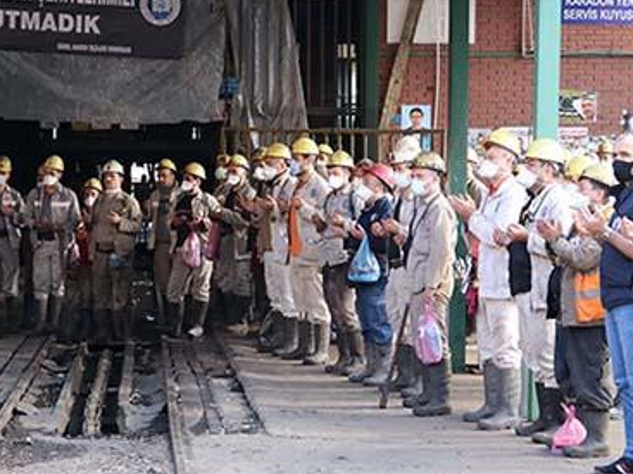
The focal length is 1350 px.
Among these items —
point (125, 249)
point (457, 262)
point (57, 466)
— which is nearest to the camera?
point (57, 466)

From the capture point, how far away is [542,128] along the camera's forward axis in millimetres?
9797

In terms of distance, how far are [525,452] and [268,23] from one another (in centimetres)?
932

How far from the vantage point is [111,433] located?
10.4 metres

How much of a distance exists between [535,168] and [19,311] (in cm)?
948

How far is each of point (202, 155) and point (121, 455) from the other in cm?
1241

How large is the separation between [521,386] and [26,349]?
20.7 ft

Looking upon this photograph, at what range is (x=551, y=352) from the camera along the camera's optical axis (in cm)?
913

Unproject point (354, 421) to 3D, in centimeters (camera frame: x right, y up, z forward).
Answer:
(29, -139, 1015)

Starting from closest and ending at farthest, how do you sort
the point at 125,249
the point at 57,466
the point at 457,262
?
1. the point at 57,466
2. the point at 457,262
3. the point at 125,249

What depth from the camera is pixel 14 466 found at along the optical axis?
29.2 feet

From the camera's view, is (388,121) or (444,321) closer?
(444,321)

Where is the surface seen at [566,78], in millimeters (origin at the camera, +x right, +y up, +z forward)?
(3164, 2007, 17020)

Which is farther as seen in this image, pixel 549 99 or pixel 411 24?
pixel 411 24

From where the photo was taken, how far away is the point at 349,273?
38.9 feet

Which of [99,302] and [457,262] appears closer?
[457,262]

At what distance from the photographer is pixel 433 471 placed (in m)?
8.28

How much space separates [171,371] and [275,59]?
5.50 metres

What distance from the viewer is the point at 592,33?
17.1 m

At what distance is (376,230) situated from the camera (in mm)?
11405

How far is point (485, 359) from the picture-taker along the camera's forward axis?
32.3 feet

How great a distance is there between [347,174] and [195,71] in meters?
4.52

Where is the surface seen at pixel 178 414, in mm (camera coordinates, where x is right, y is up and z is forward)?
(-1073, -1382, 10455)
